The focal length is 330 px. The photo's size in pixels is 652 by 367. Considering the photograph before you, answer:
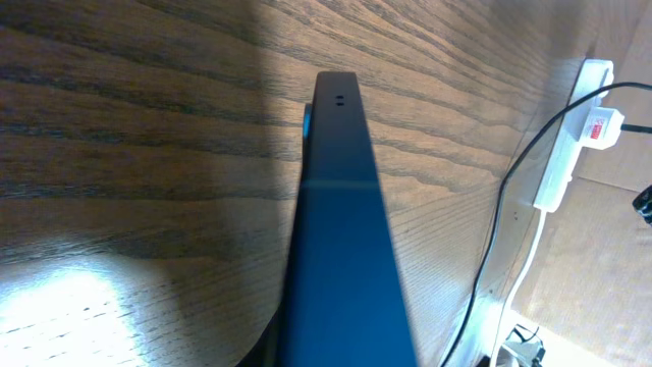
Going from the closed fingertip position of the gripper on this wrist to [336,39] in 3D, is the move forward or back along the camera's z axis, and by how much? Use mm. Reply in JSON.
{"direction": "forward", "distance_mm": 21}

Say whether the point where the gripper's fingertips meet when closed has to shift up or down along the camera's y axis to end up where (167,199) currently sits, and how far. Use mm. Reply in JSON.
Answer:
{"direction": "up", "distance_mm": 29}

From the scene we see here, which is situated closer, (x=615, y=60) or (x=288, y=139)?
(x=288, y=139)

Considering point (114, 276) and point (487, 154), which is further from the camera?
point (487, 154)

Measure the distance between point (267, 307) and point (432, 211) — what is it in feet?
0.441

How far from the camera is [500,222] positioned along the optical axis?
14.63 inches

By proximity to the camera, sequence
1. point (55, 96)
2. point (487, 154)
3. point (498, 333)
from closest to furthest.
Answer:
point (55, 96)
point (487, 154)
point (498, 333)

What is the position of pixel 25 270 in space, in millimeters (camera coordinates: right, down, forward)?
(-68, 19, 73)

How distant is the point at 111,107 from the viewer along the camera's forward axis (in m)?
0.075

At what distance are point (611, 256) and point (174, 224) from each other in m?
0.963

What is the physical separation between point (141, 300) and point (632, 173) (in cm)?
96.6

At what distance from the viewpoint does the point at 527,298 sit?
79.2cm

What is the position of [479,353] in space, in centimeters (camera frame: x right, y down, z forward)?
(25.1, 28.2, 54.6)

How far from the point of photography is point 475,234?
0.315 m

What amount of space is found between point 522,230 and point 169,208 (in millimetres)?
508

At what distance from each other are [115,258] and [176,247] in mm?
16

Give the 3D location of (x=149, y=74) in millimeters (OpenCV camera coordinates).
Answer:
(-43, -26, 78)

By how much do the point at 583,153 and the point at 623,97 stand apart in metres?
0.165

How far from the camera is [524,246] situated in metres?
0.523

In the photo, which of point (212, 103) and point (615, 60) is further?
point (615, 60)

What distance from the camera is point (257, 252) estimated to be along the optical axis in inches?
4.78

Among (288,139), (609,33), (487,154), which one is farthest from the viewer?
(609,33)

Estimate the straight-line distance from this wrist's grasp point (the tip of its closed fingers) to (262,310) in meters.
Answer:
0.049

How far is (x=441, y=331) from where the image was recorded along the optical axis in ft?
1.111

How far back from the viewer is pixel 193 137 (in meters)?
0.091

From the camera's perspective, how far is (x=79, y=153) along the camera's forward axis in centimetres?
7.4

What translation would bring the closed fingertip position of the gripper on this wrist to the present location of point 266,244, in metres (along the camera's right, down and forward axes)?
(-0.022, -0.011, 0.028)
